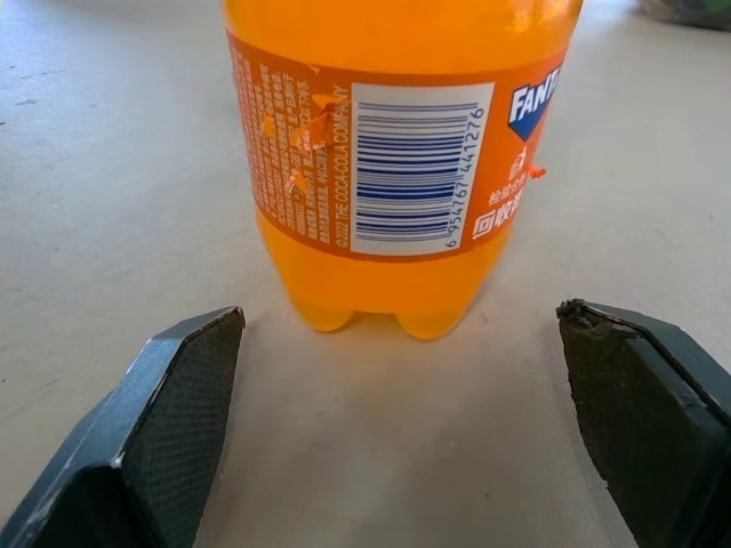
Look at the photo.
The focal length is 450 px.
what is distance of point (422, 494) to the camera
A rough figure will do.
8cm.
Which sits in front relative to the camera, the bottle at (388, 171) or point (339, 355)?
The bottle at (388, 171).
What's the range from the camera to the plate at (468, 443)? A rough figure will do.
Plate not visible.
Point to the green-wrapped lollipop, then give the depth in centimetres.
Not in this picture.
